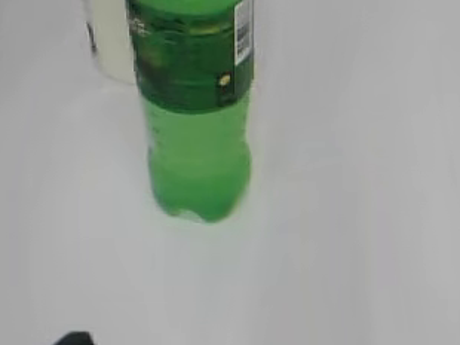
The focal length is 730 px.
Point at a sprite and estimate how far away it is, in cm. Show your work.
Pixel: (189, 61)
Endpoints: (134, 63), (254, 63)
Size in the image = 254 - 134 = 120 px
Real size ≈ 5.6 cm
Distance from the camera = focal length × real size / size in the image = 730 × 5.6 / 120 = 34.1 cm
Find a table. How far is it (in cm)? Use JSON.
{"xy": [439, 128], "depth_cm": 47.1}
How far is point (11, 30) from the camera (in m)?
0.50
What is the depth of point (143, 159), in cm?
43.9
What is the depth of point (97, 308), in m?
0.37
